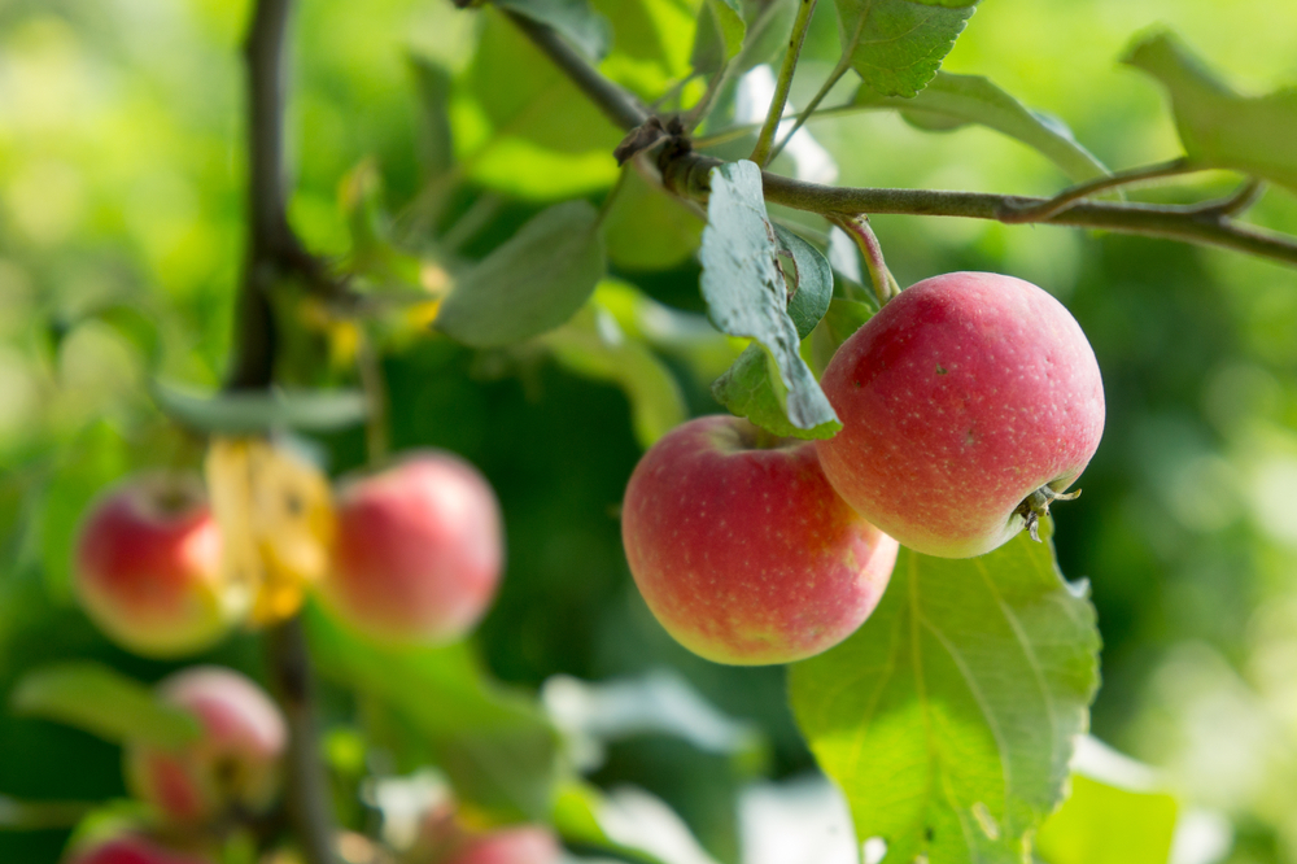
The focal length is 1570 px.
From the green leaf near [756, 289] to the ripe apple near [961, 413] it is 6.1 cm.
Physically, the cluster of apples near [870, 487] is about 11.8 cm in length.
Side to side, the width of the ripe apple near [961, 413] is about 6.4 cm.
